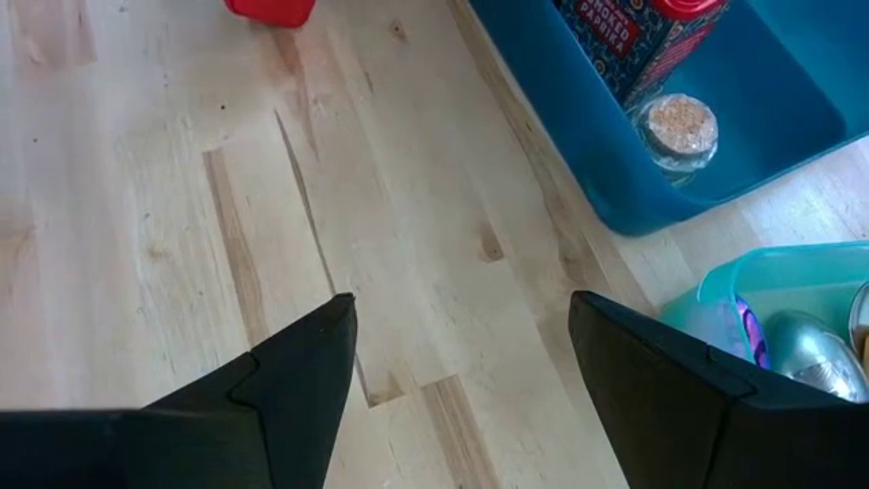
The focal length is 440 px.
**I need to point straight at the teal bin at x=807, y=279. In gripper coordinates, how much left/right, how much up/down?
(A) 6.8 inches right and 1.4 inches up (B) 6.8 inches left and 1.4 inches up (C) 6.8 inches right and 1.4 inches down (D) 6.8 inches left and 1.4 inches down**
C

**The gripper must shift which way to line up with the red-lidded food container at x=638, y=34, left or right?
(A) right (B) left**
A

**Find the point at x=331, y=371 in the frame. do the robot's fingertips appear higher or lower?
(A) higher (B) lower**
A

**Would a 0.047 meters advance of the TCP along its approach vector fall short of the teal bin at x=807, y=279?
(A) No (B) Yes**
B

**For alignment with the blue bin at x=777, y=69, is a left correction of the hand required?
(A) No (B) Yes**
A

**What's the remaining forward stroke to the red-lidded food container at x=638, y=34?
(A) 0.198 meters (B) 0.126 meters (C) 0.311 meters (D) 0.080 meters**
B

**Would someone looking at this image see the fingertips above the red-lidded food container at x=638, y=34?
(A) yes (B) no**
B

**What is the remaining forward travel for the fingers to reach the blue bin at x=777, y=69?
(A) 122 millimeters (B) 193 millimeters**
B

